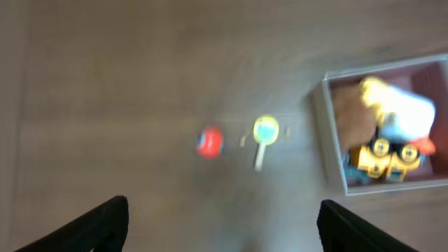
1. In the real world, how wide is the brown plush toy at [355, 119], in cm? Format: JSON
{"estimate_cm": 6.1}
2. Along its longest axis, how long is the brown plush toy at [355, 119], in cm? Format: JSON
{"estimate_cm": 10.2}
3. Which one is less deep in the scene, the red ball at [211, 143] or the brown plush toy at [355, 119]? Format: JSON
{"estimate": "brown plush toy"}
